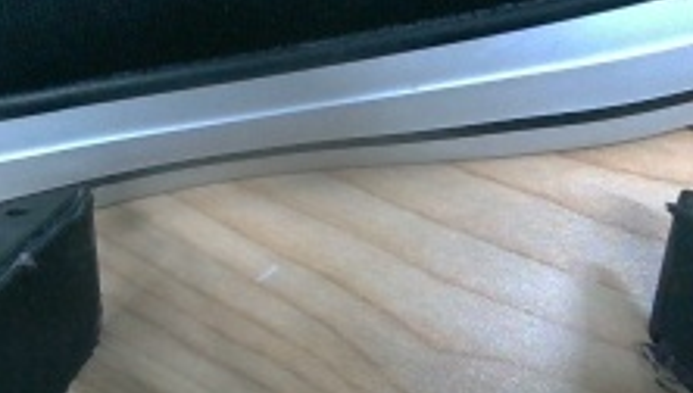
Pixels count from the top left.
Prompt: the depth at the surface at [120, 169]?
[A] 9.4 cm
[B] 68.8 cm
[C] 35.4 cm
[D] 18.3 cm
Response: A

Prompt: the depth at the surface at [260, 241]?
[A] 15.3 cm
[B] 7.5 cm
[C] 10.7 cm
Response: C

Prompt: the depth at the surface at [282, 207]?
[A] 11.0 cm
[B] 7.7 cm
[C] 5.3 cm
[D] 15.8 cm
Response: A

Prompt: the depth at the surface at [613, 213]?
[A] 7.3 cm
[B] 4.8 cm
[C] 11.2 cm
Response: C

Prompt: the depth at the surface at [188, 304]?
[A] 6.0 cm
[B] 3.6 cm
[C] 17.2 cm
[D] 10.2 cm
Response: D

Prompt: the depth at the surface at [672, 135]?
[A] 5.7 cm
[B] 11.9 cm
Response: B

